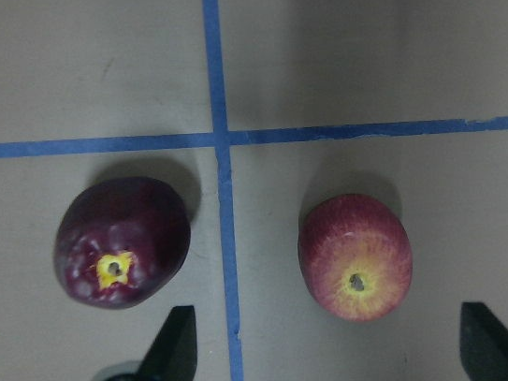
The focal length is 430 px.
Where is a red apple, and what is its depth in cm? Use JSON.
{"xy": [355, 252], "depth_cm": 26.3}
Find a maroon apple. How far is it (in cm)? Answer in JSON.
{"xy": [122, 245], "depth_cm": 23.3}
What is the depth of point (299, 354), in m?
0.35
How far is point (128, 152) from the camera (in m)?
0.29
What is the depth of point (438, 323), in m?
0.36
